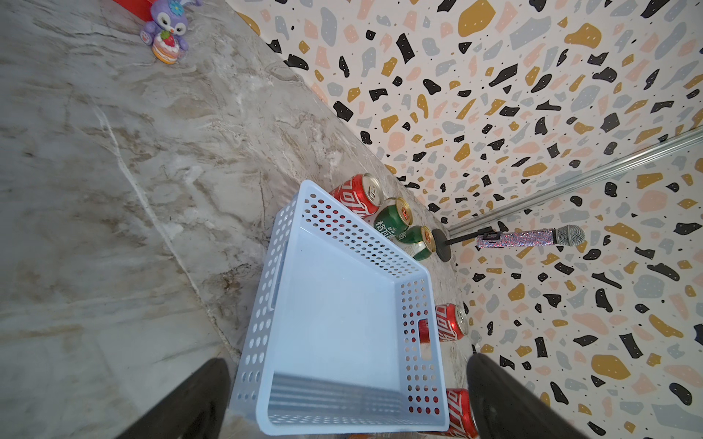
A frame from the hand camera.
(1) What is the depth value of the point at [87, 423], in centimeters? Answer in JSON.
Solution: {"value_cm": 17.7}
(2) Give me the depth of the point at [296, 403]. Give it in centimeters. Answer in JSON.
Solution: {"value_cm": 29.4}
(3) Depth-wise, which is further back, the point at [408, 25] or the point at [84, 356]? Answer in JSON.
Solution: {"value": "point at [408, 25]"}
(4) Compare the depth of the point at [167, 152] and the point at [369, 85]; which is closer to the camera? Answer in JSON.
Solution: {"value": "point at [167, 152]"}
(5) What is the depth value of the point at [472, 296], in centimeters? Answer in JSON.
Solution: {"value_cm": 89.5}
